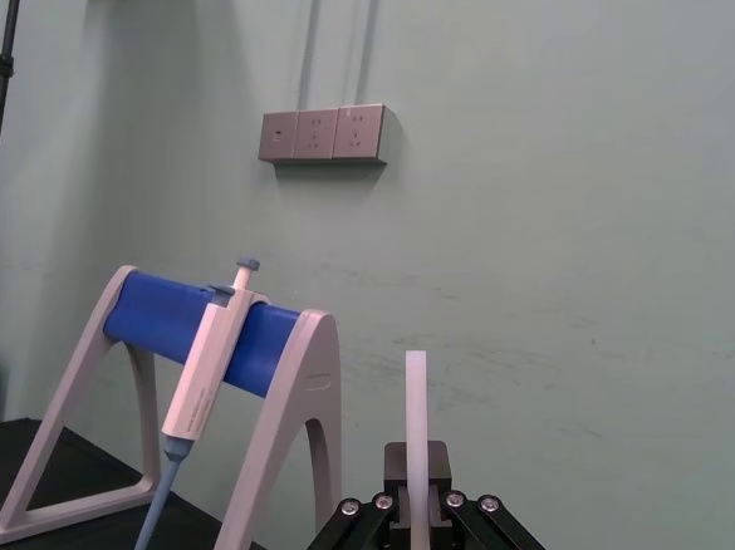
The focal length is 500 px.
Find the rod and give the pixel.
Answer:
(417, 409)

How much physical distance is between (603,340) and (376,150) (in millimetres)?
427

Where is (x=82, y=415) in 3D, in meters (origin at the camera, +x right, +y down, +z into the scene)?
(-0.701, 0.345, 1.231)

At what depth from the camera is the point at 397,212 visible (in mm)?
776

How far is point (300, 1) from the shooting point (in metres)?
0.932

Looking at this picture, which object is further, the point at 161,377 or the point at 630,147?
the point at 161,377

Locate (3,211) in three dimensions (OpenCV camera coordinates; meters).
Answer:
(-1.117, -0.195, 1.547)

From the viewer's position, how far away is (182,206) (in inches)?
42.06

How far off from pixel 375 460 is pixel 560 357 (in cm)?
32.7

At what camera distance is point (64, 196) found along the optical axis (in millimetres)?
1353

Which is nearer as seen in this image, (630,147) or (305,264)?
(630,147)

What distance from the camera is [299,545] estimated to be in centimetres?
81.5

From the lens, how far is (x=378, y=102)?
81.3cm

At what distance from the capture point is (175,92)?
112.1 cm

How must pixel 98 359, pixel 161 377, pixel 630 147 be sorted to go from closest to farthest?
pixel 98 359 → pixel 630 147 → pixel 161 377

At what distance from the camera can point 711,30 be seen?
564 mm

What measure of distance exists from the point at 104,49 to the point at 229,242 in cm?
74.0

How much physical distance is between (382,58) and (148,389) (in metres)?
0.614
